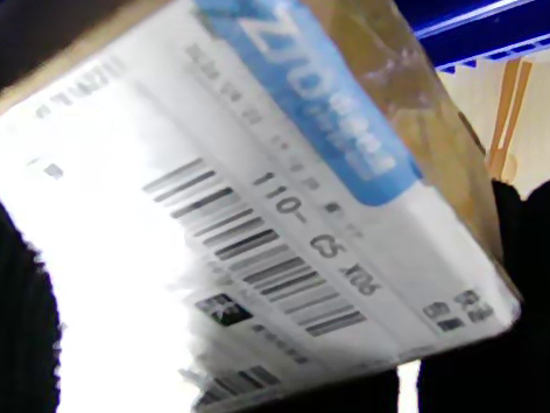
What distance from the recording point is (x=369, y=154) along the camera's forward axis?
0.274 feet

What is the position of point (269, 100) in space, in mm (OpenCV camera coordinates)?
(-1, -13, 79)

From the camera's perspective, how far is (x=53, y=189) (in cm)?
9.1

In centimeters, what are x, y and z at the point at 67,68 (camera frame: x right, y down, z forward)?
(-2.5, -1.7, 7.8)

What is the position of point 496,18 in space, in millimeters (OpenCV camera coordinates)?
(74, -63, 207)

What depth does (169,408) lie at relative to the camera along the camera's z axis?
12.4 cm

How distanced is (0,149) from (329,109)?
4.4 cm

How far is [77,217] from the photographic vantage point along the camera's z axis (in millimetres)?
94

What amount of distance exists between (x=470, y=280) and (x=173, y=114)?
52 mm

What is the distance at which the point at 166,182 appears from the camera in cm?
8.8

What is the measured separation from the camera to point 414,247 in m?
0.094

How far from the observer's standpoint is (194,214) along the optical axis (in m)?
0.092

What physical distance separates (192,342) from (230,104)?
4.9cm

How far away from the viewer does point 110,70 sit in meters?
0.077

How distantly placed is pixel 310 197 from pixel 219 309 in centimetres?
2.9

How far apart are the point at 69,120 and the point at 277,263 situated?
0.036 m

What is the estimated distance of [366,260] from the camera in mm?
96
